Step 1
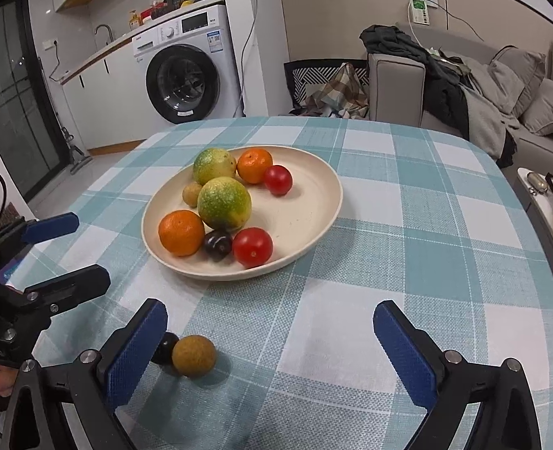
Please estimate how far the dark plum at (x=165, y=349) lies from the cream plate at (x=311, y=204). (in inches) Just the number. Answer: 7.2
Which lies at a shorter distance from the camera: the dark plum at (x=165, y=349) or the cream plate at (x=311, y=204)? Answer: dark plum
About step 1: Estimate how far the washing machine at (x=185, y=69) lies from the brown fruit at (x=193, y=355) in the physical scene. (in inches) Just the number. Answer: 63.0
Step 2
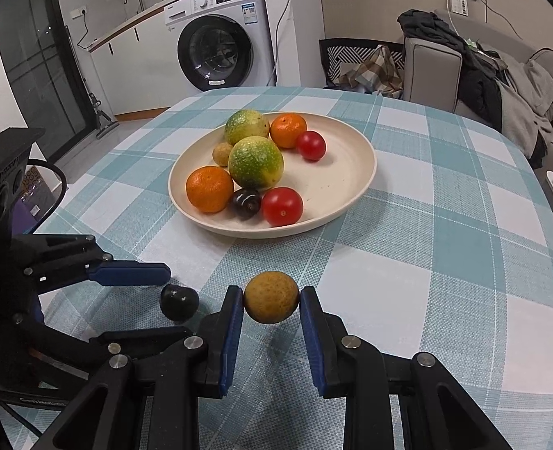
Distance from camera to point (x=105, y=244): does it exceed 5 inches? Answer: yes
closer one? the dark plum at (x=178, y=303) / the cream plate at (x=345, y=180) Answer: dark plum
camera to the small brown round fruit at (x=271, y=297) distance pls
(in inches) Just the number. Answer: 4.5
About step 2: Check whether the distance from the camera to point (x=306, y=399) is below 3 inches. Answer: no
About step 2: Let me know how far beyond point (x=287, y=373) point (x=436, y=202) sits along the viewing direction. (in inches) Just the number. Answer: 2.9
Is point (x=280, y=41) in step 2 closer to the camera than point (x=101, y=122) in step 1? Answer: yes
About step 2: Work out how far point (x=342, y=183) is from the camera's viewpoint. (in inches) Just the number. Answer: 8.8
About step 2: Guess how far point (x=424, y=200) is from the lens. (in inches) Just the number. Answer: 8.0
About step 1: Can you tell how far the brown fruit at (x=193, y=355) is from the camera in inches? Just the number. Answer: 5.0
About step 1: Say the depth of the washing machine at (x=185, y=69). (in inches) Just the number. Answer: 49.1
